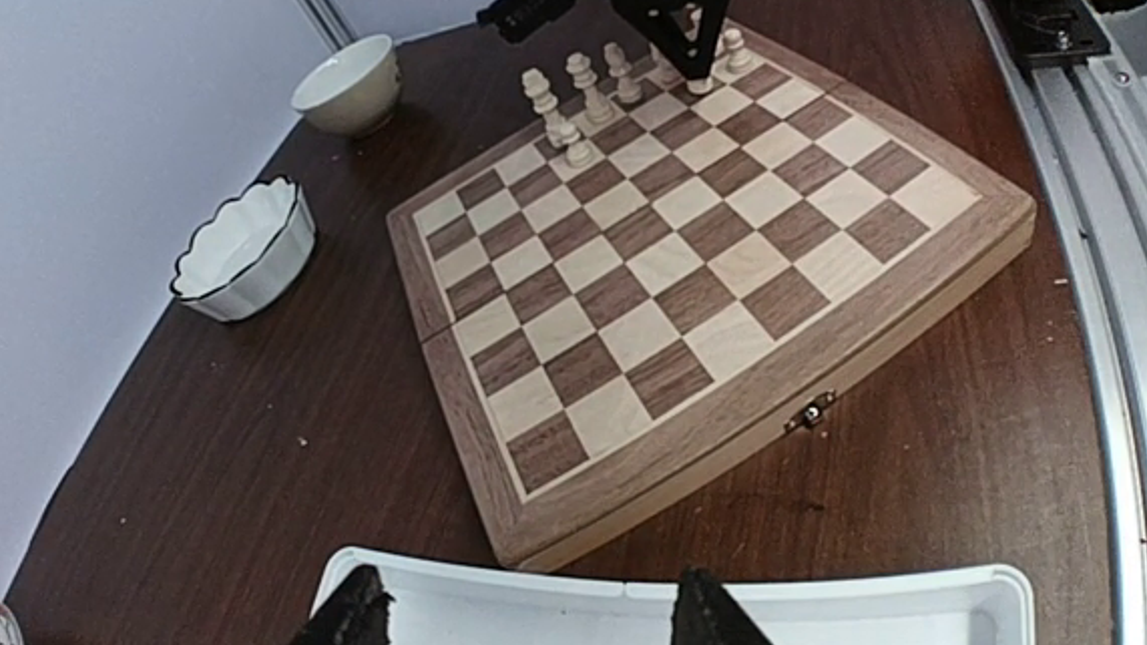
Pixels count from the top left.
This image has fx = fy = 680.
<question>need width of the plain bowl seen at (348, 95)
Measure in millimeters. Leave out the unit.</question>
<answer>98</answer>
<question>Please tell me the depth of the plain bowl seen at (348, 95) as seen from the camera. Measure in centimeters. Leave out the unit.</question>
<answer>58.5</answer>
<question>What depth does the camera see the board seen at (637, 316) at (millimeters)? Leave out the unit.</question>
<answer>312</answer>
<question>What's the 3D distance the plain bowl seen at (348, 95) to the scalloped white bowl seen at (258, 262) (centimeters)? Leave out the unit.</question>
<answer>18.8</answer>
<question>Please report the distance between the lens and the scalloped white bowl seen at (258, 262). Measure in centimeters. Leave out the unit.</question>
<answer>47.6</answer>
